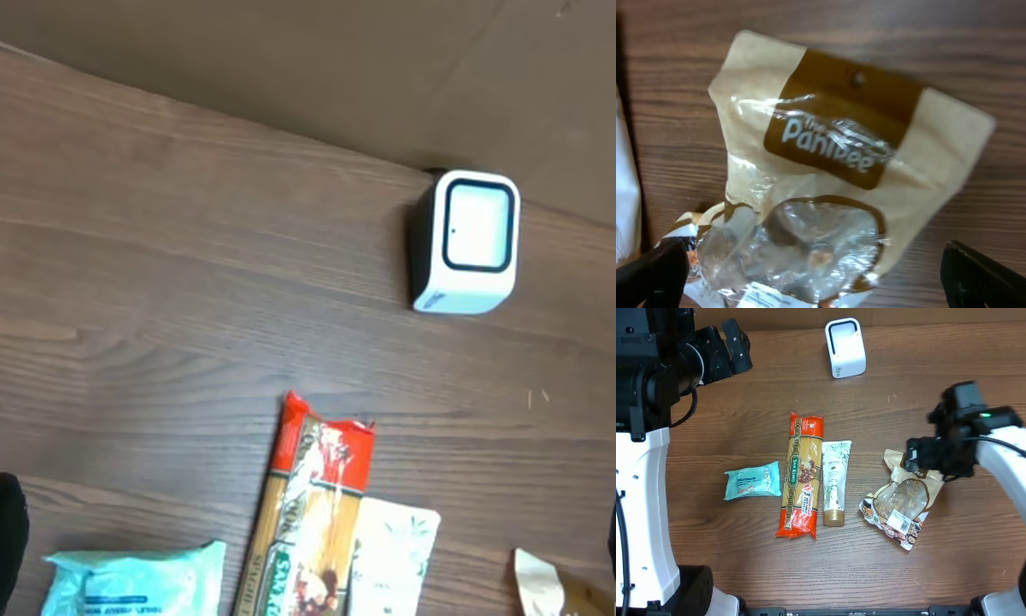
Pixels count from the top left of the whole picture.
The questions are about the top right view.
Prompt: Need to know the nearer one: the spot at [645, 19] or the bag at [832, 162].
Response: The bag at [832, 162].

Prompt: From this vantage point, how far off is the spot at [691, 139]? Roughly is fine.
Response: Approx. 20 cm.

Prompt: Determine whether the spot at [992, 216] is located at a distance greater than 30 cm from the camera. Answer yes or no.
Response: No.

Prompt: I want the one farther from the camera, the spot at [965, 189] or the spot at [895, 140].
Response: The spot at [965, 189].

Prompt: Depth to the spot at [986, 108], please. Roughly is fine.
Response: Approx. 15 cm.

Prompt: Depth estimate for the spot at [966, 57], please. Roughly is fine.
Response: Approx. 15 cm.

